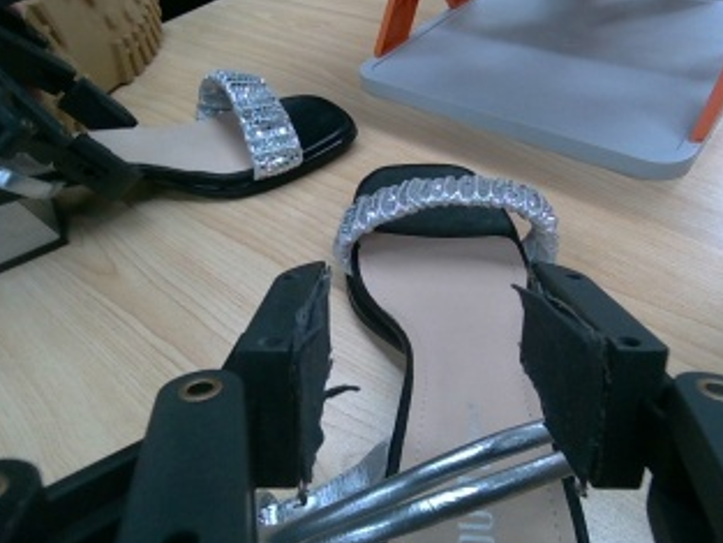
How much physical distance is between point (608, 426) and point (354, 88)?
360mm

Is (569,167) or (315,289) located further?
(569,167)

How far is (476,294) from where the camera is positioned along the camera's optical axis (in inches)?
8.50

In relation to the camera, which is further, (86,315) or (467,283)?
(86,315)

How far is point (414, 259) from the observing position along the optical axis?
0.236m

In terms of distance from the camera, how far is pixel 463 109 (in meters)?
0.333

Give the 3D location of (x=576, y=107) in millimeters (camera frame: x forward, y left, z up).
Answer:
(317, -139, 106)

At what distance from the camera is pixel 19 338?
0.257m

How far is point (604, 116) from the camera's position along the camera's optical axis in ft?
1.004

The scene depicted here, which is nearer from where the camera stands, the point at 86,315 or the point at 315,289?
the point at 315,289

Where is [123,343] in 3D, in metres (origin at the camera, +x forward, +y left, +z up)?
(0.246, 0.114, -0.034)

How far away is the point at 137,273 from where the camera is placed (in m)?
0.277

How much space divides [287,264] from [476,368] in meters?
0.122

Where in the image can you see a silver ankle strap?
(442, 497)

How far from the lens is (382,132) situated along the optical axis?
0.341 meters

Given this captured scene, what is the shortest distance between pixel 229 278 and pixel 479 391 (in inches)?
5.80

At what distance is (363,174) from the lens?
0.313 metres

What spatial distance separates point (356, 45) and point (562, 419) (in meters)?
0.424
